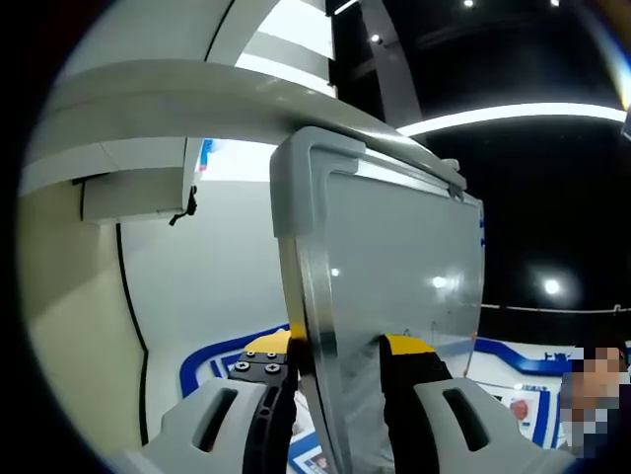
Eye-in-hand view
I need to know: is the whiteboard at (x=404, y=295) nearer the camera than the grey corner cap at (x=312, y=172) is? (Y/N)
N

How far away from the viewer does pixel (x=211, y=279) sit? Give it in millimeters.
1383 millimeters from the camera.

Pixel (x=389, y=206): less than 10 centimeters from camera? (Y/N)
N

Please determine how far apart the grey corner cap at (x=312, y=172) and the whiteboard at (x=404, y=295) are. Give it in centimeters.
My estimate is 11 centimeters.

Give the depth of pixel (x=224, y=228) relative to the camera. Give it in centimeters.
Pixel (x=224, y=228) sits about 146 centimeters away.

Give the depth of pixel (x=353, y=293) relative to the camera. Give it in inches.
The depth is 4 inches.

